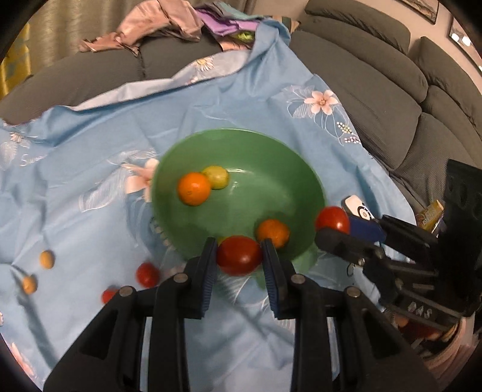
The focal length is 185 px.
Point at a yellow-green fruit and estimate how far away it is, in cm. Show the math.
Location: (216, 177)
Endpoints: (210, 165), (224, 187)
Span in pixels = √((224 - 210)² + (187 - 165)²) = 26 px
Physical span ≈ 3.9 cm
Distance = focal length · physical span / span in pixels = 185 · 3.9 / 26 = 27.8 cm
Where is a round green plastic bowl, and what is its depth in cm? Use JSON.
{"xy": [241, 144], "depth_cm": 27.9}
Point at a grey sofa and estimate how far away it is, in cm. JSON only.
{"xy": [376, 91], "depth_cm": 47.5}
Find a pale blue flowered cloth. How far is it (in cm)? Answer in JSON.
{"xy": [91, 151], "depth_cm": 27.7}
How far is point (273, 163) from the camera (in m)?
0.28
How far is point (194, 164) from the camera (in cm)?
25.9
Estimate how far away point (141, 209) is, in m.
0.20
